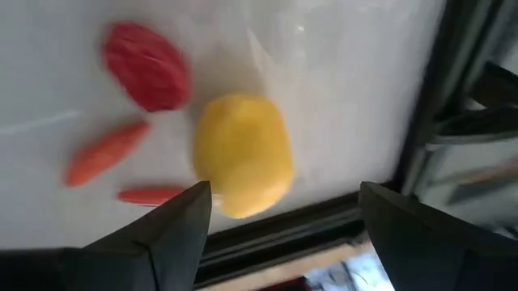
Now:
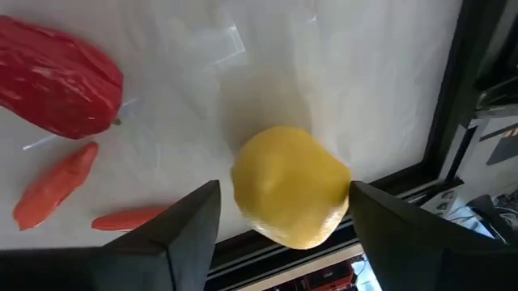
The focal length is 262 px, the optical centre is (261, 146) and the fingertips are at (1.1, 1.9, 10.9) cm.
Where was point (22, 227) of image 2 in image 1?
[68, 186]
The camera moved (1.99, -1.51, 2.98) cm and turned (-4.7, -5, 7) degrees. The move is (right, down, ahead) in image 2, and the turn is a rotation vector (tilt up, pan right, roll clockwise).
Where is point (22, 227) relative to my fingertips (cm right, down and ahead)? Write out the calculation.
In image 1: (68, 186)
Lens distortion: small
Corrected for the turn = (68, 186) rotated by (4.7, 5, -7) degrees = (108, 183)
Shift in x = 108 − 22 = 86 px
Pixels from centre = 108 − 261 = -153 px
Depth = (focal length × move right − pixels from centre × move ahead) ÷ shift = (262 × 1.99 − (-153) × 2.98) ÷ 86 = (521.38 − (-455.94)) ÷ 86 = 977.32 ÷ 86 = 11.4 cm
Right of the camera = (x − centre x) × depth ÷ focal length = (22 − 261) × 11.4 ÷ 262 = -10.4 cm
Down from the camera = (y − centre y) × depth ÷ focal length = (227 − 146) × 11.4 ÷ 262 = 3.5 cm
From the fingertips = (right, down, depth) − fingertips = (-10.4, 3.5, 11.4) − (1.1, 1.9, 10.9) = (-11.5, 1.6, 0.5) cm
Is that point where the fingertips would close? no
